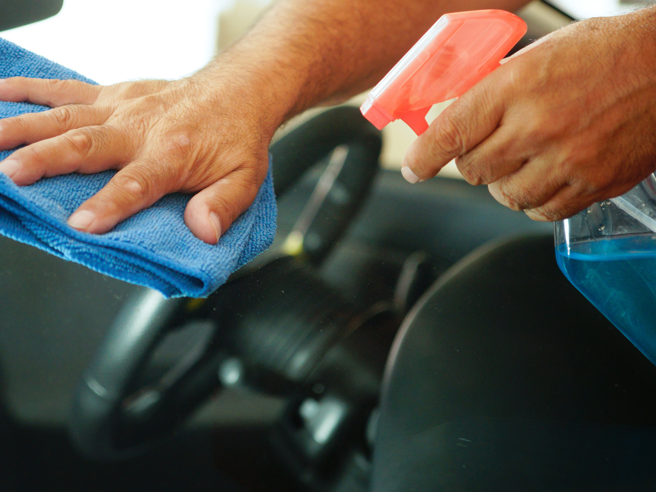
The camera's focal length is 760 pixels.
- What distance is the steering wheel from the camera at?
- Approx. 0.60 meters.
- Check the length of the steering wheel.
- Approx. 0.34 meters.
